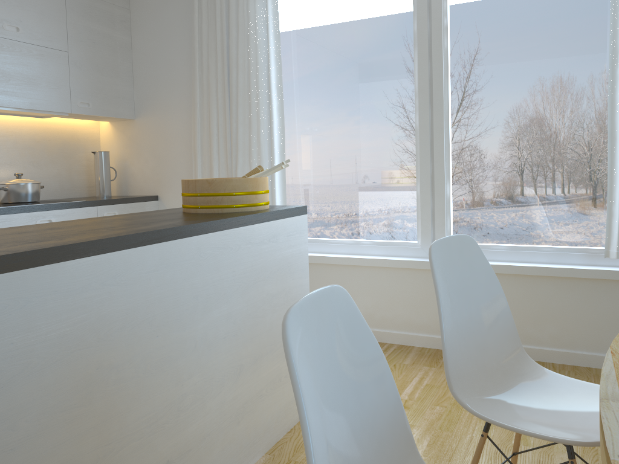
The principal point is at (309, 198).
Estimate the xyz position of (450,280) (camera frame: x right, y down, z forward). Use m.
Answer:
(0.41, 0.24, 1.57)

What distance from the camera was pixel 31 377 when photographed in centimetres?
120

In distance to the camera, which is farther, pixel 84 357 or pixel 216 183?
pixel 216 183

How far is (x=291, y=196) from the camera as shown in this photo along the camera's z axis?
12.3 ft

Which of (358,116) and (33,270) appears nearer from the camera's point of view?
(33,270)

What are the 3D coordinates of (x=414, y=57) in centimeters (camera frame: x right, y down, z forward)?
(65, -87, 330)

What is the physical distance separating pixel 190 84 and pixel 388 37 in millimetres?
1506

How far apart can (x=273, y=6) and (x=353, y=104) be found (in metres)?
0.86

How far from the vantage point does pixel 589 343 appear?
9.51 feet

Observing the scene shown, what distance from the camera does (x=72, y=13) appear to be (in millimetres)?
3687

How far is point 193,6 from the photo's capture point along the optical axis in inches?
150

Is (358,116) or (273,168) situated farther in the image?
(358,116)

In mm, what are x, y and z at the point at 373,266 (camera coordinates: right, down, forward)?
(401, 427, 3365)

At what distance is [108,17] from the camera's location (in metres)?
3.98

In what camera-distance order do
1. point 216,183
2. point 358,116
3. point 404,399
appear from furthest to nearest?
1. point 358,116
2. point 404,399
3. point 216,183

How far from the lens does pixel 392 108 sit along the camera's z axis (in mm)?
3397

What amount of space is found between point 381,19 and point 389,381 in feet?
9.16

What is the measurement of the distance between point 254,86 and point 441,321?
2.54 metres

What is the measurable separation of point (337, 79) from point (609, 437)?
303cm

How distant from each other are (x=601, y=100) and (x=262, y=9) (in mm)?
2159

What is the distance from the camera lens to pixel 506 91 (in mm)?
3094

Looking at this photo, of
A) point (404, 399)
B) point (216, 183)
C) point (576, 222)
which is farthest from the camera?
point (576, 222)

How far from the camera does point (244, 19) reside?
3.64 meters
